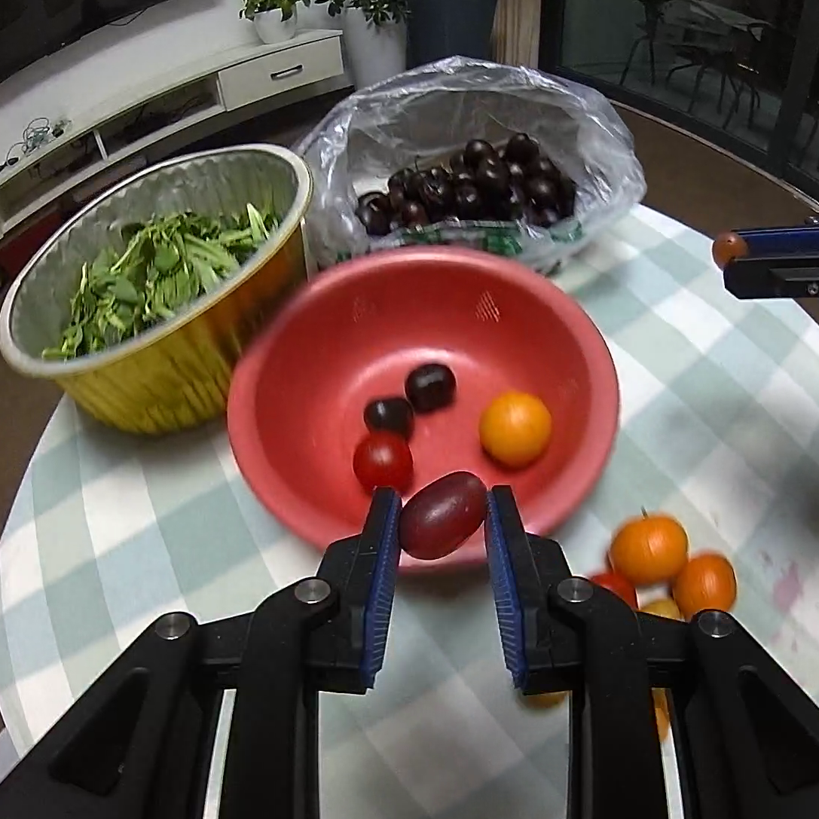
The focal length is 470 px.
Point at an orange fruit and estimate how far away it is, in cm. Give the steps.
Pixel: (514, 429)
Edges: (515, 390), (515, 471)
Apparent size = 471 − 390 = 81 px
Real size ≈ 4.2 cm
Depth = focal length × real size / apparent size = 470 × 4.2 / 81 = 24.4 cm
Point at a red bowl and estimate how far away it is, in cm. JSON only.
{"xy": [336, 353], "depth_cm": 28.4}
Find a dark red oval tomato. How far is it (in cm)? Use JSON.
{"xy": [443, 515], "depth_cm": 11.3}
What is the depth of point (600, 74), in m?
2.151
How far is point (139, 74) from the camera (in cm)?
128.8
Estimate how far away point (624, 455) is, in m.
0.259
